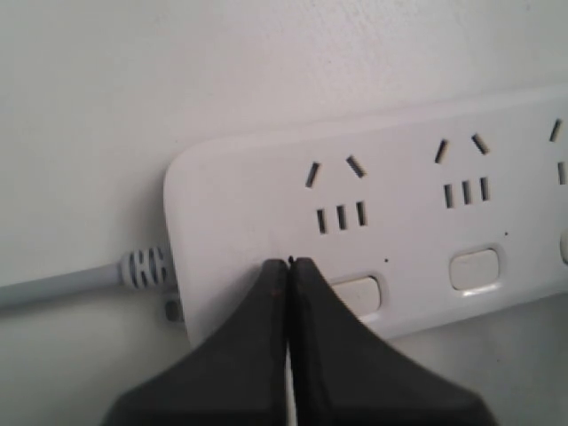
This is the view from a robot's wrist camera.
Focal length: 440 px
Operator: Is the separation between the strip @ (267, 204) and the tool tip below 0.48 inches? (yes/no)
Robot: no
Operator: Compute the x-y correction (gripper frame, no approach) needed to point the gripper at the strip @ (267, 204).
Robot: left: 0.2 inches; up: 1.0 inches
